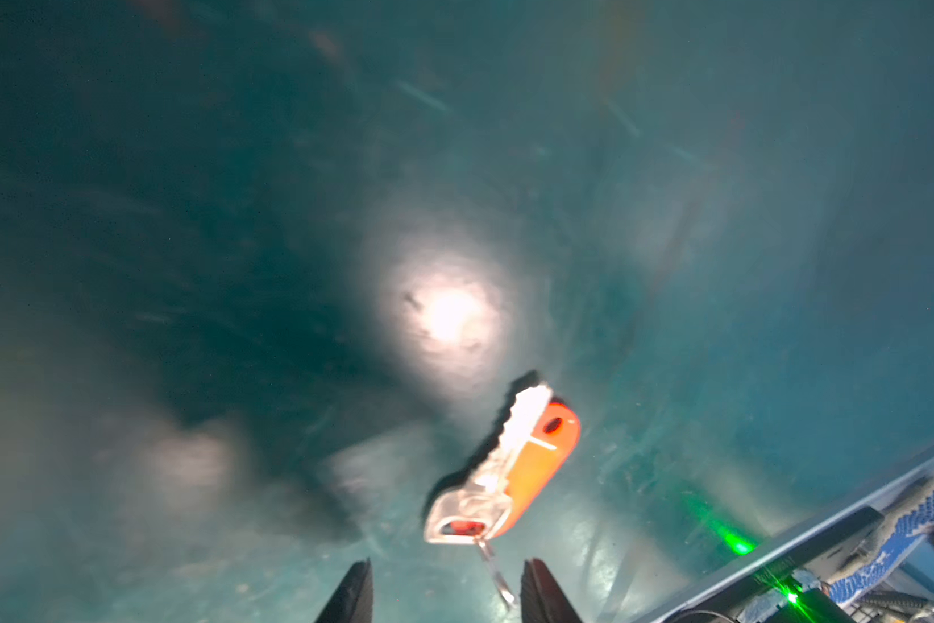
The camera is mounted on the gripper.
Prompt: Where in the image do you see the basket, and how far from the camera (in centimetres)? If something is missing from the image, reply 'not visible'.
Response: not visible

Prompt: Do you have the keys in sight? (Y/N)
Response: Y.

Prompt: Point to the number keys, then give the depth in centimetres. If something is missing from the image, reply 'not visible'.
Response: not visible

